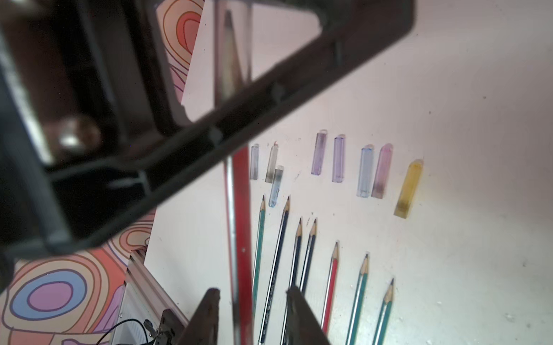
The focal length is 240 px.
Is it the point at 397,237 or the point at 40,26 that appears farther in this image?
the point at 397,237

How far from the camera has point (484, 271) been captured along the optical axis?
0.650 feet

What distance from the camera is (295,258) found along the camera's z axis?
0.29 meters

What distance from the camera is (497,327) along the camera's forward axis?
190 millimetres

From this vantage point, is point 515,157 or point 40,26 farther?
point 515,157

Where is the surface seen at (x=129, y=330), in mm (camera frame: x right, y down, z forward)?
(-320, 320, 500)

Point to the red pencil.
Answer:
[240, 209]

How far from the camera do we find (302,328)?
7.4 centimetres

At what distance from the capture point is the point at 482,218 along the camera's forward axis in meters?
0.20

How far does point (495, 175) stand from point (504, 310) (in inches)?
3.59

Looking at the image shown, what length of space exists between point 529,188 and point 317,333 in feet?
0.69

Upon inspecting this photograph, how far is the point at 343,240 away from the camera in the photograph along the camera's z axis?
26.4 cm

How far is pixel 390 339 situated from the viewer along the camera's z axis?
0.23m

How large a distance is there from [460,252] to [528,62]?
5.88 inches

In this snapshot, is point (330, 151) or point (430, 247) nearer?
point (430, 247)

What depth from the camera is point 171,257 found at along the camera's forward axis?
1.496 feet

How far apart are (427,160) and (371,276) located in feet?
0.37

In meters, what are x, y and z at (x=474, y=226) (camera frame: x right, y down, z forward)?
(0.155, 0.039, 0.206)
